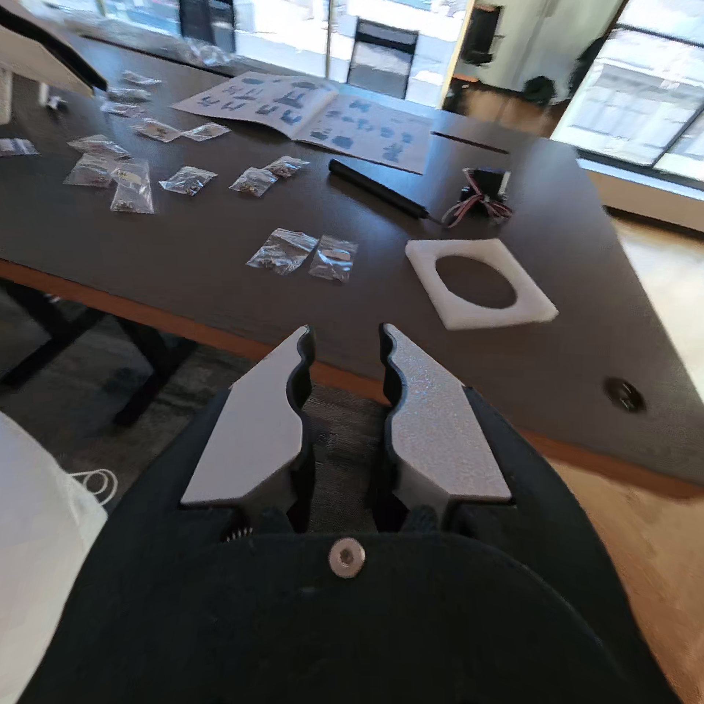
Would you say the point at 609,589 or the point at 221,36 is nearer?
the point at 609,589

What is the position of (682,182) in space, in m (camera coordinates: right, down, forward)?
(3.251, -1.670, 2.901)

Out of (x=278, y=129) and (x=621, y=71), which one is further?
(x=621, y=71)

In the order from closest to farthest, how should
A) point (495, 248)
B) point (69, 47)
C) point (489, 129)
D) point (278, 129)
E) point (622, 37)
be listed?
point (69, 47)
point (495, 248)
point (278, 129)
point (489, 129)
point (622, 37)

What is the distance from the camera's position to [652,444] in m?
0.228

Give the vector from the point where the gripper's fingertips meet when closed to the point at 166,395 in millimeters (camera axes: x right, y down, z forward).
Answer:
(-795, 198, 1117)

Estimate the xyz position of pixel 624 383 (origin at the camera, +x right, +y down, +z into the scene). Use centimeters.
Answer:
(24.2, 2.8, 26.2)

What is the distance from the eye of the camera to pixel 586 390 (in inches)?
9.85

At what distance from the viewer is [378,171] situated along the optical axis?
0.443 m

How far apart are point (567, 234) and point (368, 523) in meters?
1.081

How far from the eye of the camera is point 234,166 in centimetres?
38.9

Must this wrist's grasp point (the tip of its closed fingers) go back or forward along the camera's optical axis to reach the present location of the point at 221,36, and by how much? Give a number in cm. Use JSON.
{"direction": "forward", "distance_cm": 195.2}

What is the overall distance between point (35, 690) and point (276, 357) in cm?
8.3

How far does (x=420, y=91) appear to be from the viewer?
2.937 m

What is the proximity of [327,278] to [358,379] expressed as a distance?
11.2cm

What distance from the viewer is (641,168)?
2917 mm

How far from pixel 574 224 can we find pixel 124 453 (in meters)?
1.486

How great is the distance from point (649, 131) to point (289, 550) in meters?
4.369

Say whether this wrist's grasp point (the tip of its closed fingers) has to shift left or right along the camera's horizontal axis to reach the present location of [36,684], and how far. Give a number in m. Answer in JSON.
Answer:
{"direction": "left", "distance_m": 0.042}

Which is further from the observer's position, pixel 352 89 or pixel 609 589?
pixel 352 89

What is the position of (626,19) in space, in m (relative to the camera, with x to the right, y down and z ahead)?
(2.107, -2.546, 2.265)

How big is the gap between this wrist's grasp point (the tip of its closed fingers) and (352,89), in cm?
77.8

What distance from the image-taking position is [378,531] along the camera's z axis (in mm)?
1012

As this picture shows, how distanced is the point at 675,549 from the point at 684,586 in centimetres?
12.8

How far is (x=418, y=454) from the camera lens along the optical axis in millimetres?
72

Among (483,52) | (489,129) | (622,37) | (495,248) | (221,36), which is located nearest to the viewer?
(495,248)

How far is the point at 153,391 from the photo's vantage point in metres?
1.257
